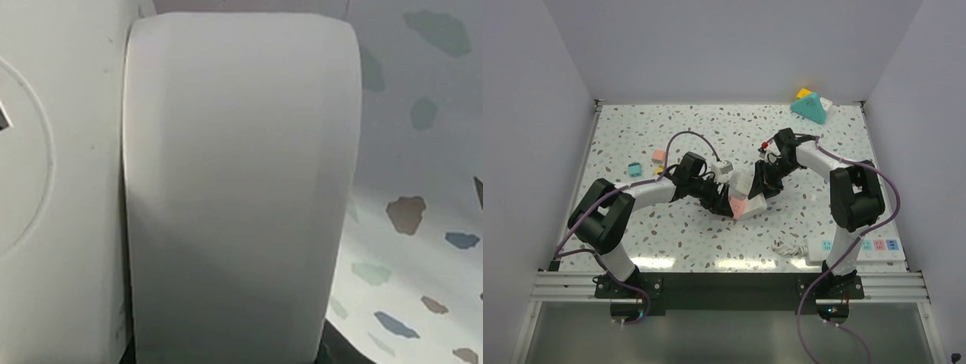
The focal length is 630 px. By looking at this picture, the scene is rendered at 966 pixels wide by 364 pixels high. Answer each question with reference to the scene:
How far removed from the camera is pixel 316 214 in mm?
91

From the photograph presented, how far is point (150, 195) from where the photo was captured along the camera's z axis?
0.293 ft

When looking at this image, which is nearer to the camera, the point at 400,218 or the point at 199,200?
the point at 199,200

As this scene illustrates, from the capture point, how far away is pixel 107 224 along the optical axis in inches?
3.50

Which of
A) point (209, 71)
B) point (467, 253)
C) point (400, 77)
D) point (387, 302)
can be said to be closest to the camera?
point (209, 71)

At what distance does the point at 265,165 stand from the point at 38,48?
34mm

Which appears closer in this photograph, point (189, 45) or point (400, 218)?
point (189, 45)

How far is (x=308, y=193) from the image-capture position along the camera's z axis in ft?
0.294

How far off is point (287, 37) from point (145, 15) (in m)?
0.026

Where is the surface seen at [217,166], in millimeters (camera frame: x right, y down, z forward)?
(-3, -2, 88)

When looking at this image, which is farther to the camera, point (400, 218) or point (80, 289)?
point (400, 218)

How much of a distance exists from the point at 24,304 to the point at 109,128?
28mm

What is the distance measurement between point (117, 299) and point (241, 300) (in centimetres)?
1.9

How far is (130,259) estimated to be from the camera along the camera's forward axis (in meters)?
0.094

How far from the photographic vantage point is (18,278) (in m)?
0.089

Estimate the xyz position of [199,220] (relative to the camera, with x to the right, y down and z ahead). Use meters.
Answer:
(-0.006, 0.006, 0.091)

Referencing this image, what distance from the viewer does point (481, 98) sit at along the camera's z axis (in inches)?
5.97

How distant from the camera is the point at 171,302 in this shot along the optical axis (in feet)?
0.319

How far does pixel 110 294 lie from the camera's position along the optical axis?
0.298 feet

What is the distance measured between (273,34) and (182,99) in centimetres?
1.6

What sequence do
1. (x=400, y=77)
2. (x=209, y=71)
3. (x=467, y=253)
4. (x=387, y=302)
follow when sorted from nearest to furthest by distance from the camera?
(x=209, y=71)
(x=400, y=77)
(x=467, y=253)
(x=387, y=302)

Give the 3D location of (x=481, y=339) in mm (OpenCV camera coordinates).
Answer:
(82, 54, 212)
